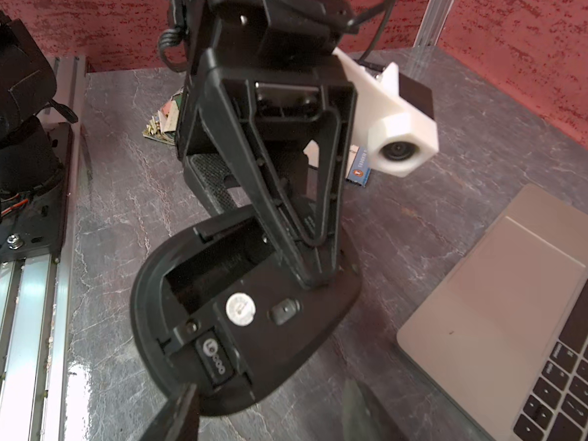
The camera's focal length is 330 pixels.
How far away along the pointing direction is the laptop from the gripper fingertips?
~14.3cm.
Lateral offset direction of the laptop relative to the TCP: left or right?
Right.
